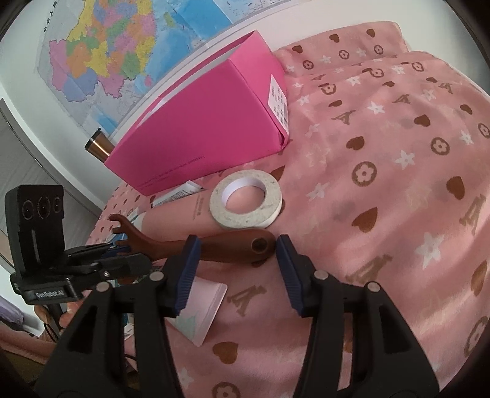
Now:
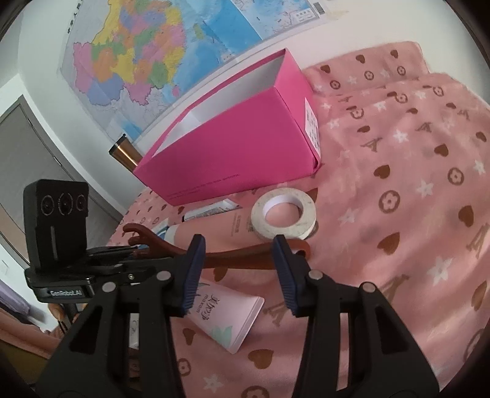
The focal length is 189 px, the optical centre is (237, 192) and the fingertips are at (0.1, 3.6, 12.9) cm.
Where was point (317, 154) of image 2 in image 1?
[284, 129]
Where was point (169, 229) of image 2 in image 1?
[138, 217]
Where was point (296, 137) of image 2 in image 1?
[258, 111]
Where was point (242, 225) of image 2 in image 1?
[204, 208]
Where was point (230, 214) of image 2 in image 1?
[193, 197]
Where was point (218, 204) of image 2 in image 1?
[182, 187]
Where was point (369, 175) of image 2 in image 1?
[341, 147]
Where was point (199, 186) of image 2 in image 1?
[167, 172]
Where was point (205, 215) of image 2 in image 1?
[170, 200]
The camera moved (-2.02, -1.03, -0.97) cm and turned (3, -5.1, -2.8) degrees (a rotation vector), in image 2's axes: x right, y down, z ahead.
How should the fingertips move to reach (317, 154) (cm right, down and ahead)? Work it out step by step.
Match in image 1: (284, 129)
Lens distortion: too large to triangulate
Estimated depth ≈ 19.0 cm
Right of the camera ≈ 8.7 cm
Down from the camera ≈ -4.1 cm
Offset = (right, down, depth) − fingertips = (8.7, -4.1, 19.0) − (0.1, 3.6, 12.9) = (8.6, -7.7, 6.1) cm
If I closed now, would that point be between the fingertips? no
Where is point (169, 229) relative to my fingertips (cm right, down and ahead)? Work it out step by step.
Match in image 1: (138, 217)
Lens distortion: too large to triangulate
Estimated depth ≈ 23.7 cm
Right of the camera ≈ -9.0 cm
Down from the camera ≈ 4.9 cm
Offset = (right, down, depth) − fingertips = (-9.0, 4.9, 23.7) − (0.1, 3.6, 12.9) = (-9.1, 1.3, 10.8) cm
If I closed now, would that point be between the fingertips? no
